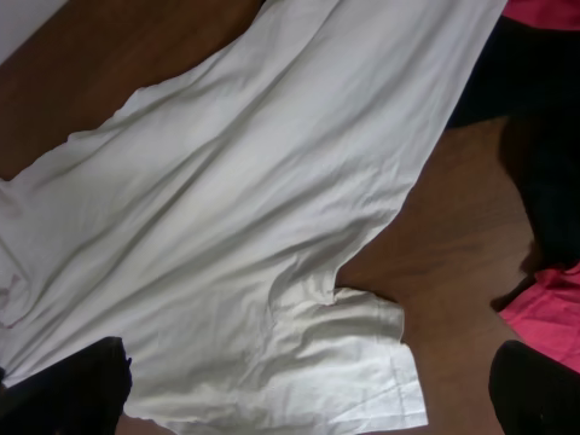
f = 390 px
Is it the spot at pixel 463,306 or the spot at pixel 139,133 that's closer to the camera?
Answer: spot at pixel 463,306
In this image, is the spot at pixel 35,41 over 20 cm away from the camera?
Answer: Yep.
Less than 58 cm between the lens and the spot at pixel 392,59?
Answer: Yep.
